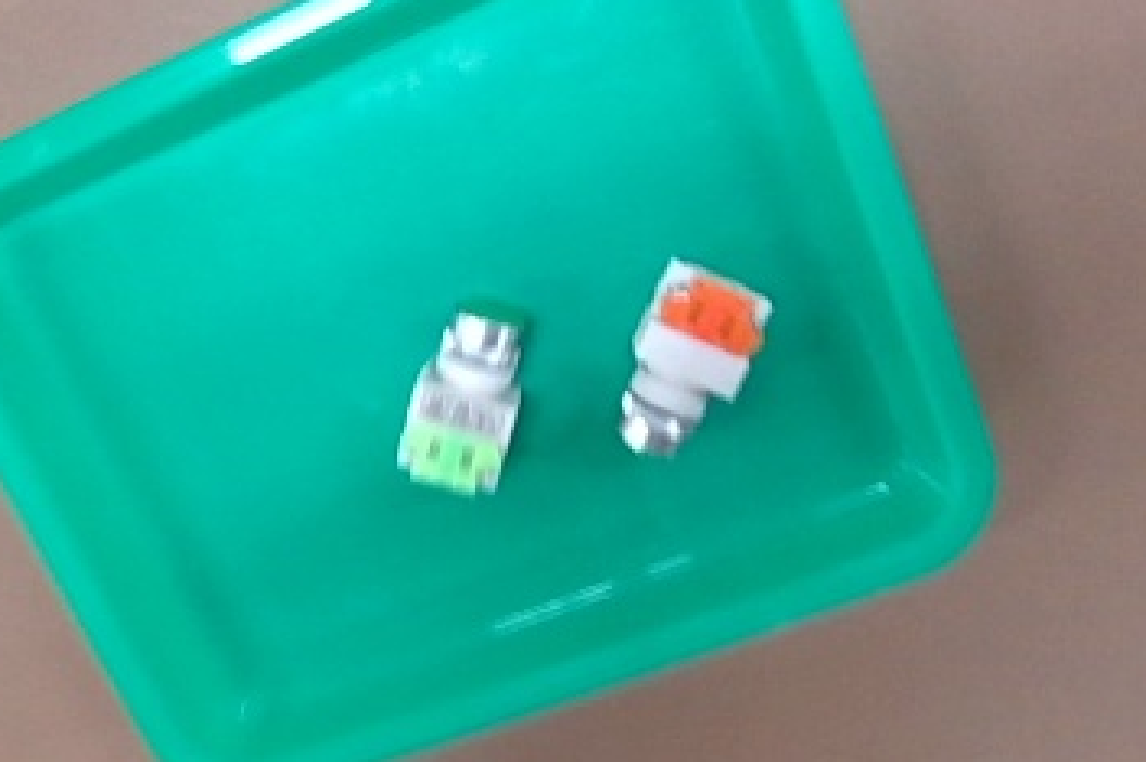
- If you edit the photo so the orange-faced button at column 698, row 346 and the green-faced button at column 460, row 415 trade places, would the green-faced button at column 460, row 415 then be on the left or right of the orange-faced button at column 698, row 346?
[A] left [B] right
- [B] right
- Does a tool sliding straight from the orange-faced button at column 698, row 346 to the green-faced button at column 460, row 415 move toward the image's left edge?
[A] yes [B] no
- [A] yes
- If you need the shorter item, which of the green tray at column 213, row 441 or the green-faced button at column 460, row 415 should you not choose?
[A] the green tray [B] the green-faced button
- [A] the green tray
